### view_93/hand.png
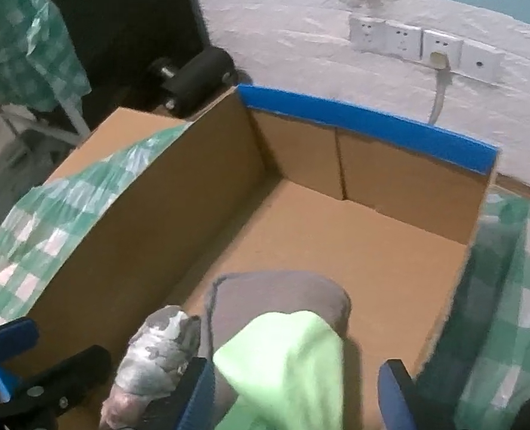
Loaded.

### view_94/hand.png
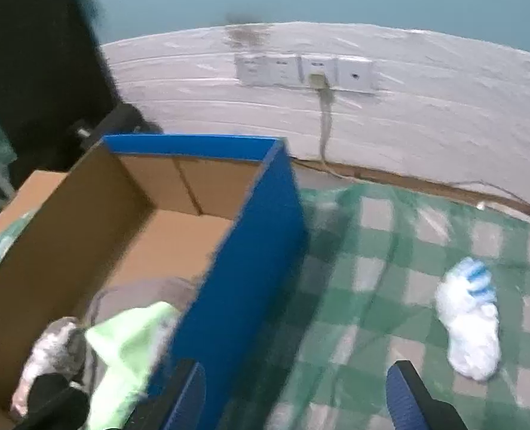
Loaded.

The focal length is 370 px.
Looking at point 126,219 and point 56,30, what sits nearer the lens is point 126,219.
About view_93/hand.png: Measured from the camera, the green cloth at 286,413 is 0.184m away.
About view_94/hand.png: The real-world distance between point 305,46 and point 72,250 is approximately 0.639m.
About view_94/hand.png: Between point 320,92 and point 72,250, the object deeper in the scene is point 320,92.
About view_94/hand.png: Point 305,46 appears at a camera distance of 0.758m.
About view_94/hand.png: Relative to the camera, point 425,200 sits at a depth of 0.342m.
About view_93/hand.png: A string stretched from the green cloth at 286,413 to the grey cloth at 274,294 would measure 0.108m.
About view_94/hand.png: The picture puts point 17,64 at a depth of 0.774m.
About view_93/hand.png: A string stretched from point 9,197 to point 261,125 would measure 1.328m.
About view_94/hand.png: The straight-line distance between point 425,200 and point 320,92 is 0.558m.
